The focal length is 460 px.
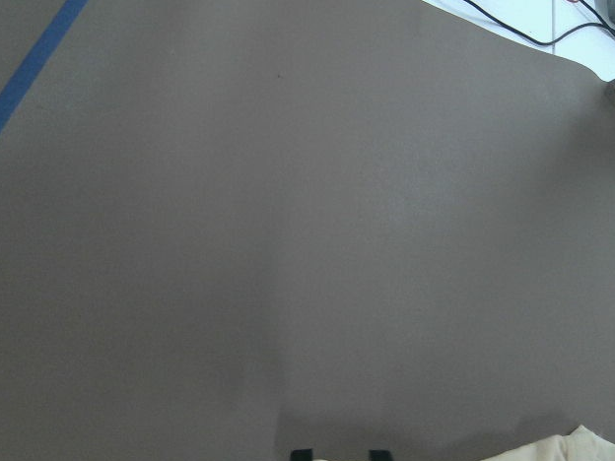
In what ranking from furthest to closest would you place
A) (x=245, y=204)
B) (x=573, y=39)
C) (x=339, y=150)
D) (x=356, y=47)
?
(x=573, y=39) > (x=356, y=47) > (x=339, y=150) > (x=245, y=204)

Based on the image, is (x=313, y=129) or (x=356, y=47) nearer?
(x=313, y=129)

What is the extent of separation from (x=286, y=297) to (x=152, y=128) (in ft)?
0.372

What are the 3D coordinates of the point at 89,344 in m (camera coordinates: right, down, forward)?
(-0.093, 0.049, 0.196)

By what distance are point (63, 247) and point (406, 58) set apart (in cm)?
24.2

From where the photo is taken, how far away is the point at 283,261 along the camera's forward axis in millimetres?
235

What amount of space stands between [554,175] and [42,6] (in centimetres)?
33.0

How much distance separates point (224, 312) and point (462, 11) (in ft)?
1.545

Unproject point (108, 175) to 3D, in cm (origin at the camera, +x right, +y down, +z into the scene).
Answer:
(-9.8, -2.7, 22.6)

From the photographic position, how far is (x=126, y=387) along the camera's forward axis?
0.194m

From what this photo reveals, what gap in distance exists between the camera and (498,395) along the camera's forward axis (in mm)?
240

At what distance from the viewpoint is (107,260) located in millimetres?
211

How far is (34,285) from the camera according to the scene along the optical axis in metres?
0.199

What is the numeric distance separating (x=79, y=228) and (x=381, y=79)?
0.665 ft

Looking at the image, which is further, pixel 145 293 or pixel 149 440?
pixel 145 293

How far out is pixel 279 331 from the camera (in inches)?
8.70

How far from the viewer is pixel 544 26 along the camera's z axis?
0.552 meters

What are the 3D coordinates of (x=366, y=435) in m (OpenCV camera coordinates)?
(0.027, 0.096, 0.214)

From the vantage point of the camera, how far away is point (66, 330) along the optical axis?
0.644 feet

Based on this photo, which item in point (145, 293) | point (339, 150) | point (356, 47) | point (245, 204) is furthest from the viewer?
point (356, 47)

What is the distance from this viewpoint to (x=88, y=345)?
19.6 cm

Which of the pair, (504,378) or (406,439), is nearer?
(406,439)

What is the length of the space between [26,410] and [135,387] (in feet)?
0.135
